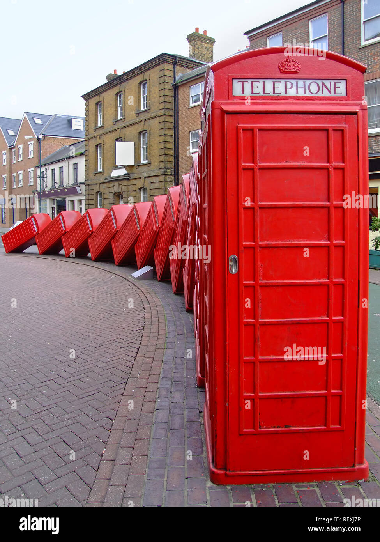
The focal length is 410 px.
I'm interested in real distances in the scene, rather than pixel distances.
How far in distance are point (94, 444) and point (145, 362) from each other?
74.3 inches

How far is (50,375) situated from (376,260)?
1308 cm

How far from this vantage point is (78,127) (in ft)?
167

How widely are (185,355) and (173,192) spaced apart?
17.2ft

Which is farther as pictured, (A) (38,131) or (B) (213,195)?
(A) (38,131)

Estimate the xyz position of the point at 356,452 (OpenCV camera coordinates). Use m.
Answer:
(1.18, 1.29, 2.88)

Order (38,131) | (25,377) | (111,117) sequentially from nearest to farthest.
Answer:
(25,377)
(111,117)
(38,131)

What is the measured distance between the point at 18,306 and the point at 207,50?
89.7 feet

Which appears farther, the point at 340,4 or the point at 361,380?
the point at 340,4

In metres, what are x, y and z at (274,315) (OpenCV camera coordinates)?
(0.59, 0.31, 2.83)

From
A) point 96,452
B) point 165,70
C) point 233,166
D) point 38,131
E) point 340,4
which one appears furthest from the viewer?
point 38,131

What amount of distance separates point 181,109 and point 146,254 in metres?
18.1

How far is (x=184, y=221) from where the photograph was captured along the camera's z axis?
318 inches

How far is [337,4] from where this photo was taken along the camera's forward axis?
18.4 m

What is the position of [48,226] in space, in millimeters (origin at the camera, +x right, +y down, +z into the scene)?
(-6513, -2037, 18703)

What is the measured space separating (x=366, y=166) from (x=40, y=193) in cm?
4276

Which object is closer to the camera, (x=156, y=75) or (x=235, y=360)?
(x=235, y=360)

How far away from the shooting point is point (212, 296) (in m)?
2.85

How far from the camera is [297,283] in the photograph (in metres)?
2.81

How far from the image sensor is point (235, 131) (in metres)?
2.71

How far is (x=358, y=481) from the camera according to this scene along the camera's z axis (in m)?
2.87

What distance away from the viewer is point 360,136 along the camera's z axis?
2.77 meters

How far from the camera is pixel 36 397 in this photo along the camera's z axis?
4352mm
